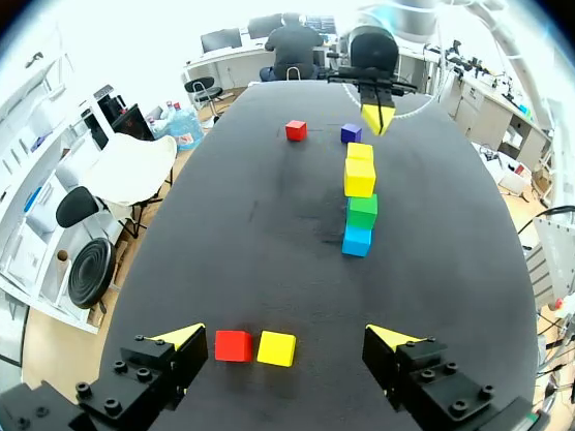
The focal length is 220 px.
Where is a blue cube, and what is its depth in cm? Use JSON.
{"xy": [358, 238], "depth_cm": 23.4}
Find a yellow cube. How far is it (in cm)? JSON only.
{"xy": [277, 346], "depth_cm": 19.1}
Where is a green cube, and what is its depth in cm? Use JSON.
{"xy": [362, 208], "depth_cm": 21.8}
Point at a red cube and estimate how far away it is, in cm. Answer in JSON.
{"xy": [231, 344], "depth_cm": 19.4}
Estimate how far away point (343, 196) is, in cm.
30.7
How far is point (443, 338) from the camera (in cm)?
19.0
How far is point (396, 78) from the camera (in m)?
0.21
